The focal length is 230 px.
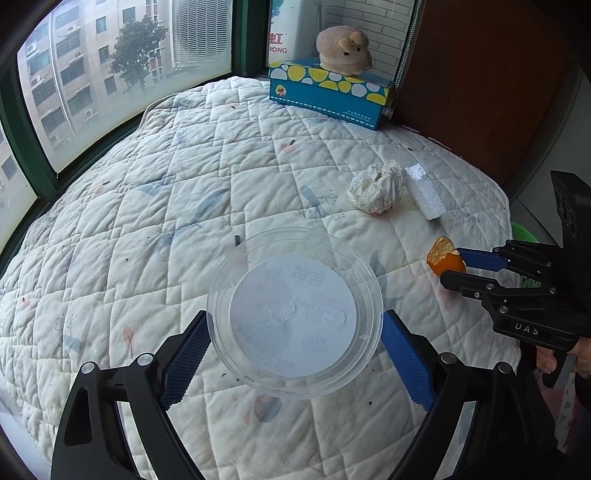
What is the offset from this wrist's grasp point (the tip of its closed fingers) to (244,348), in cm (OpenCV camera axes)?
(-2.7, 1.8, -1.7)

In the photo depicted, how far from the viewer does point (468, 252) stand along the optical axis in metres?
0.17

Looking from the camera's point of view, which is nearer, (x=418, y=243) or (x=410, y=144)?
(x=418, y=243)

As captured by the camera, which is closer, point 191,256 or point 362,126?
point 191,256

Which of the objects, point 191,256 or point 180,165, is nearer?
point 191,256

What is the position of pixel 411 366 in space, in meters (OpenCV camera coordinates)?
(0.047, 0.046, 0.074)

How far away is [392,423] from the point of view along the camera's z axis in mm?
126

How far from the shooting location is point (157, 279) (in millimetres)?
177

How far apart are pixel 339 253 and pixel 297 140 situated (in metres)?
0.24

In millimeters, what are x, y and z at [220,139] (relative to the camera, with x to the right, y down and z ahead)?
(-112, -168, 301)

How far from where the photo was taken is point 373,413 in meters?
0.13

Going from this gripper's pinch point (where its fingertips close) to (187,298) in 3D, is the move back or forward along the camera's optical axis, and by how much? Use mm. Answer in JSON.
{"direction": "forward", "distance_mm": 41}

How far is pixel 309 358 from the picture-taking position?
4.38 inches

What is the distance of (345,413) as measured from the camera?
0.13m

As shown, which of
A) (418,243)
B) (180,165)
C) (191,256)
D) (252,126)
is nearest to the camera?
(191,256)

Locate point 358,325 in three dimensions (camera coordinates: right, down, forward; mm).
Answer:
(36, 42, 119)

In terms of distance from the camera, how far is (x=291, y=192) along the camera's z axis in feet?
0.80

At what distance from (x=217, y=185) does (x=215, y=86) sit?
371 millimetres

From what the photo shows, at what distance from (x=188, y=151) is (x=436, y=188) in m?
0.37

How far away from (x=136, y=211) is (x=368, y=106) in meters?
0.38

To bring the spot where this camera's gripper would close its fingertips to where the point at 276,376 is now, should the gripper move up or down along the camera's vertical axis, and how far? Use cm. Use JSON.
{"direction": "down", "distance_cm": 3.2}

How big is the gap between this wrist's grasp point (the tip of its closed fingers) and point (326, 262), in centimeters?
3.4

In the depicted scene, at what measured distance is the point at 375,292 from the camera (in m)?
0.13

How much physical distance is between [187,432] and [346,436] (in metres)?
0.12

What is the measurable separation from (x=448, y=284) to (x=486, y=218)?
20.6 centimetres

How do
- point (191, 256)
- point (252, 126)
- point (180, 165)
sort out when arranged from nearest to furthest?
point (191, 256)
point (180, 165)
point (252, 126)

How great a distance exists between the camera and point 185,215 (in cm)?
21.8
